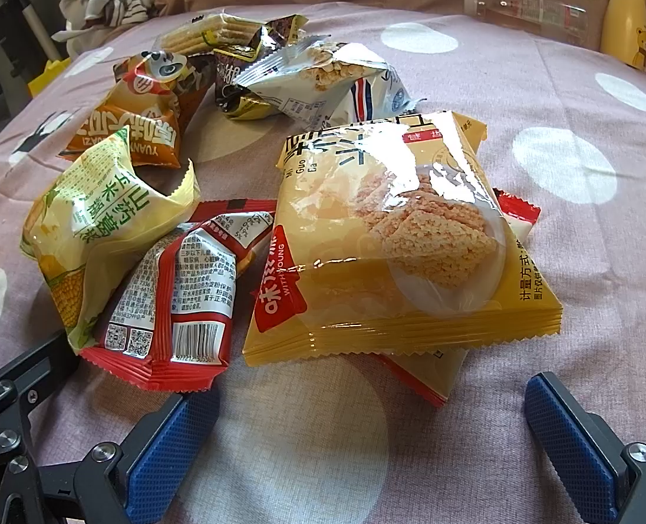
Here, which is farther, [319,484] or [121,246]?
[121,246]

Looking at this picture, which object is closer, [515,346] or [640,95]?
[515,346]

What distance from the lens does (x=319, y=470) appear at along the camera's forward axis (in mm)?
92

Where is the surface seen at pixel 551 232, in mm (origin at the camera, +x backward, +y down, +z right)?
(-137, -14, 100)

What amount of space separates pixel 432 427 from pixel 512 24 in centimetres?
46.7

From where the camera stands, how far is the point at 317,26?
0.302 m

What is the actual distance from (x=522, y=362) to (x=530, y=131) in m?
0.153

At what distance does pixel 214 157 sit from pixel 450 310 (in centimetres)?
15.7

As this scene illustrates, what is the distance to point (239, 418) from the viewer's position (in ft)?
0.342

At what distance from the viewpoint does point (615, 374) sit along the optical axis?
95 mm

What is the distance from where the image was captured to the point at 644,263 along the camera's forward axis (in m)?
0.121

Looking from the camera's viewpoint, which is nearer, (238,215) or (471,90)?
(238,215)

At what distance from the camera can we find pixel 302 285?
93 mm

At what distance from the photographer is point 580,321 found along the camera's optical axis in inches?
4.35

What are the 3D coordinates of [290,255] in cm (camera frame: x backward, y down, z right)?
(-9.4, -0.2, -0.8)

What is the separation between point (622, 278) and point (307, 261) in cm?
13.5

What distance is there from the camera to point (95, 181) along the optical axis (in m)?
0.124

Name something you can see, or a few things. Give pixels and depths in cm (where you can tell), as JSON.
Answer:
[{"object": "clear bottle", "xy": [525, 9]}, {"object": "red packet", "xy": [177, 298], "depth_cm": 11.4}, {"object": "yellow rice-cracker bag", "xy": [401, 245], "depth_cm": 8.7}, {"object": "yellow bottle", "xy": [625, 15], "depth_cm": 26.7}, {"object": "yellow-green corn bag", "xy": [101, 221], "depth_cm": 11.9}]
